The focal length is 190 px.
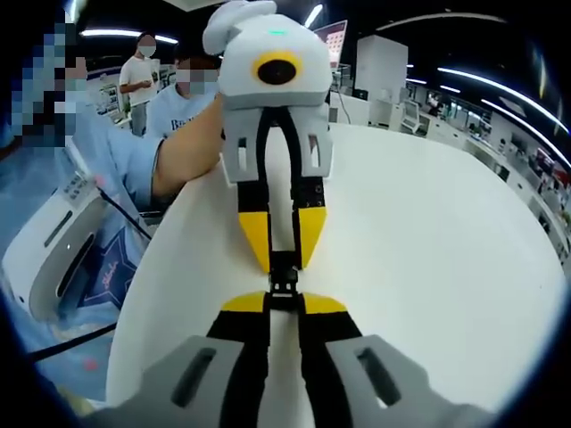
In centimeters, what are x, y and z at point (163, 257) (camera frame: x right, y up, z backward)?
(-11.6, -4.2, -14.8)

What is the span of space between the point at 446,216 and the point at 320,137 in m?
0.23

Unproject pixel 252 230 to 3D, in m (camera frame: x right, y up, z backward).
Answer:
(-0.024, -0.013, -0.134)

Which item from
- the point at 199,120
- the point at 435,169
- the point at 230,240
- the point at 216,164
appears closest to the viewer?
the point at 230,240

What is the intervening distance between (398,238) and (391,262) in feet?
0.12

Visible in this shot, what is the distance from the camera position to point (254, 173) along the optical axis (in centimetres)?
13.3

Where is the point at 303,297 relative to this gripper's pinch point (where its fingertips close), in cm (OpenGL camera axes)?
(-0.1, 0.7, 2.8)

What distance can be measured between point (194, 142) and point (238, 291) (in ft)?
0.67

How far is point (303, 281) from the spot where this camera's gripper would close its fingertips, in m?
0.01

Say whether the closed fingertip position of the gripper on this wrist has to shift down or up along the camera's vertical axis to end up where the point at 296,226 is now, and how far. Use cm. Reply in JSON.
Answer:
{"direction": "up", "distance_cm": 4.5}

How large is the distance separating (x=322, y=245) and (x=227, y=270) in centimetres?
8.5

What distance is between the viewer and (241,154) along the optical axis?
133mm

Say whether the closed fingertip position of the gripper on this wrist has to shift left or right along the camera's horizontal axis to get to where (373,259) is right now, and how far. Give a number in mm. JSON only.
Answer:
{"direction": "right", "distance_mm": 67}

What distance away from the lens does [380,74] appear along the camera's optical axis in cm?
321.6

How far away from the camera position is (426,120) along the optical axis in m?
2.19

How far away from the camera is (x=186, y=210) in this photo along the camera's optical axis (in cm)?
20.0

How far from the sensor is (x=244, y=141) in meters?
0.13

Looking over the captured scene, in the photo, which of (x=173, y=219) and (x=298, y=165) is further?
(x=173, y=219)

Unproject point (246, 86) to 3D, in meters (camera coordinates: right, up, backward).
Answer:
(-0.025, 0.081, -0.100)

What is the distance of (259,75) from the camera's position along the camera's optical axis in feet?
0.31

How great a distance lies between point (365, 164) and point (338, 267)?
0.23 metres

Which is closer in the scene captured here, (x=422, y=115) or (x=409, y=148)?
(x=409, y=148)

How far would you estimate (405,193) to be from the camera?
241 mm

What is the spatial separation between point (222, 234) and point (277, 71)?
147 millimetres

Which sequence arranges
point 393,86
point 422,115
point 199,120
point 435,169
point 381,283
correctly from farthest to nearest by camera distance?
point 393,86 → point 422,115 → point 435,169 → point 199,120 → point 381,283

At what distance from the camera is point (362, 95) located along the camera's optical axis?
12.661 ft
